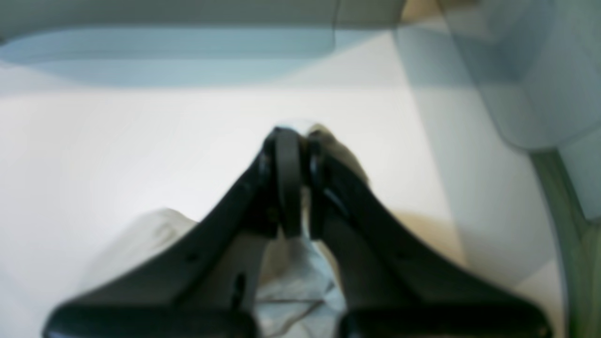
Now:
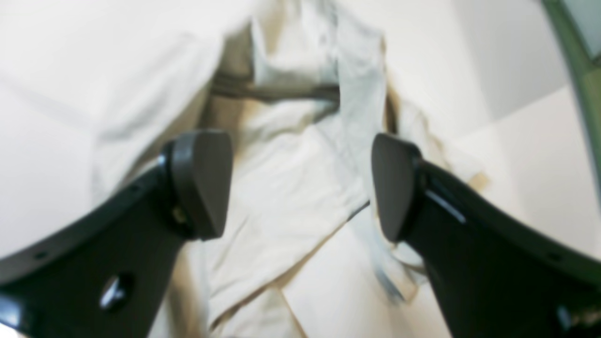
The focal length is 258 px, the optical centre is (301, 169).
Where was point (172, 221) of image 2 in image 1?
on the gripper
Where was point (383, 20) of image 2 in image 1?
[375, 190]
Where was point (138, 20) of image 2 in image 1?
[125, 193]
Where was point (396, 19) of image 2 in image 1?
[388, 188]
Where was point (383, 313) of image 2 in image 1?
out of view
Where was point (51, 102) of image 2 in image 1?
[30, 299]
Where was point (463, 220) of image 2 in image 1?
on the gripper
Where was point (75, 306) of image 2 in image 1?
on the gripper
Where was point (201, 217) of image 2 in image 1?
on the gripper
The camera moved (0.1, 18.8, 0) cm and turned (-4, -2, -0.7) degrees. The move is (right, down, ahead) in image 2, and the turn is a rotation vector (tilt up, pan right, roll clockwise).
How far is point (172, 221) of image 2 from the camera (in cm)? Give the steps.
Same point in image 1: it moves with the camera, so can't triangulate
Estimated depth ≈ 8.0 cm
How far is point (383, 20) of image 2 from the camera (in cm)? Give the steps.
Same point in image 1: (375, 190)
Lens distortion: small
Corrected for the turn = (375, 190) rotated by (4, 2, 0.7) degrees = (384, 173)
Disparity in y = 173 − 20 = 153 px
Pixels from centre = 173 − 169 = 4 px
Depth = (focal length × move down − pixels from centre × move ahead) / disparity = (258 × 18.8 − 4 × 0) / 153 = (4850.4 − 0) / 153 = 4850.4 / 153 = 31.7 cm
